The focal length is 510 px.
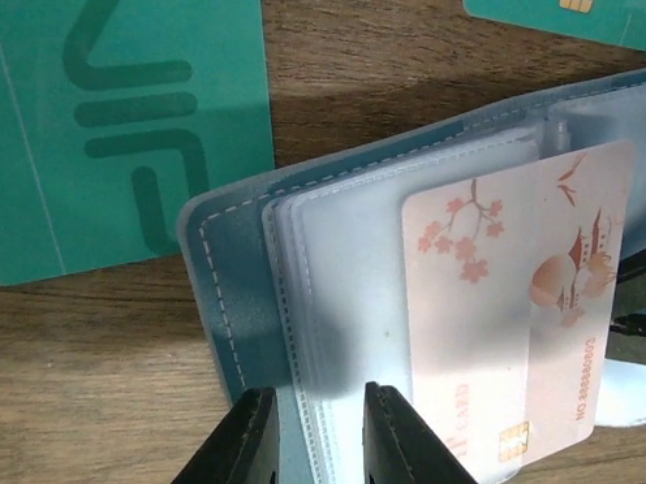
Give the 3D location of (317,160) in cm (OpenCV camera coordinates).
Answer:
(-0.1, -1.5, 9.3)

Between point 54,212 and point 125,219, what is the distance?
1.2cm

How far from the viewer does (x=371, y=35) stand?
96 mm

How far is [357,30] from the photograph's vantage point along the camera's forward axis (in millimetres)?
95

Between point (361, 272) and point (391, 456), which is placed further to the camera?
point (361, 272)

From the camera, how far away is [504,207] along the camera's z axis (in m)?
0.099

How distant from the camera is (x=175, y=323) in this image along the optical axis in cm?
10.7

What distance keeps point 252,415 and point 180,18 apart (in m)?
0.065

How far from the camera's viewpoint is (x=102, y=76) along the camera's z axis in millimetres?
83

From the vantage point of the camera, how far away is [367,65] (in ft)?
0.321

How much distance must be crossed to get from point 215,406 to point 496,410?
67 mm

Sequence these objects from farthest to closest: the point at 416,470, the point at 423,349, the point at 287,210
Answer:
the point at 423,349 > the point at 287,210 > the point at 416,470

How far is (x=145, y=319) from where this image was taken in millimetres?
105

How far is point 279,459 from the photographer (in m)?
0.098

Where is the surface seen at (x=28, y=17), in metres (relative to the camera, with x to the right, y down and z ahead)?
(-0.046, -0.035, 0.077)

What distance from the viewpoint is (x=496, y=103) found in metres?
0.109

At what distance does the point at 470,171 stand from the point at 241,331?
5.2 centimetres

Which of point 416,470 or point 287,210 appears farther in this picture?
point 287,210

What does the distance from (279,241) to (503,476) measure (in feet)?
0.315

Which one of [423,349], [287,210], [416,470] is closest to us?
[416,470]

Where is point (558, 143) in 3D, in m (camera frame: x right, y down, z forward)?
(0.047, -0.020, 0.102)

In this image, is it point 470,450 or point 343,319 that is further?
point 470,450
